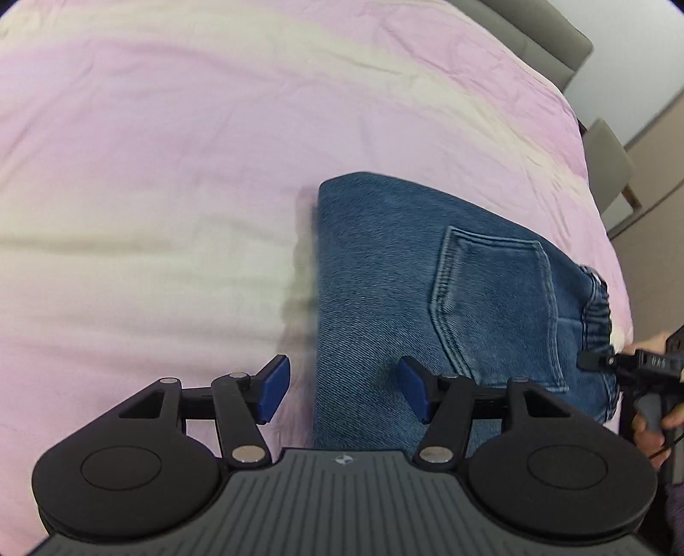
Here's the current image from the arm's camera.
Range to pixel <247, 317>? 18.5 centimetres
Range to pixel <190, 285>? 17.9 centimetres
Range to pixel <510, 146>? 55.0 centimetres
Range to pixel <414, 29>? 58.4 centimetres
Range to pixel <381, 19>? 57.0 centimetres
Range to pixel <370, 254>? 20.7 centimetres
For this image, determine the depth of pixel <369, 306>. 19.1 centimetres
